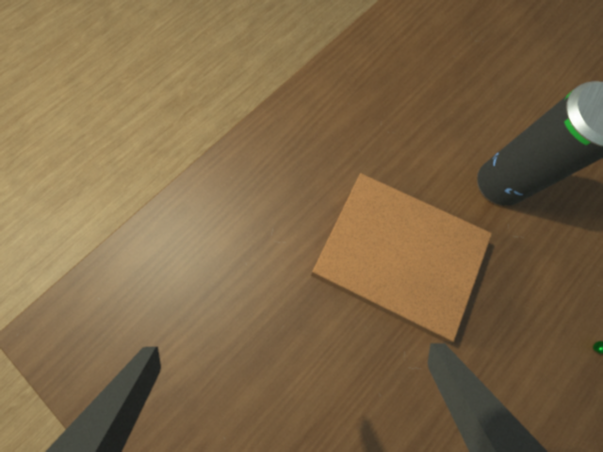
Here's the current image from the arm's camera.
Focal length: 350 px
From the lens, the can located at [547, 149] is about 10.7 inches away.
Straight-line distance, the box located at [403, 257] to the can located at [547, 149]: 5.5 inches.
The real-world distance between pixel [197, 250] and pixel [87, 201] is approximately 41.8 inches.
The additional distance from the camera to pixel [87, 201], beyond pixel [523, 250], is 33.1 inches.
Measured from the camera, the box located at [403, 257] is 12.6 inches away.
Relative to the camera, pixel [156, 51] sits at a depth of 53.6 inches.
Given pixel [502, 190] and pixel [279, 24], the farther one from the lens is pixel [279, 24].
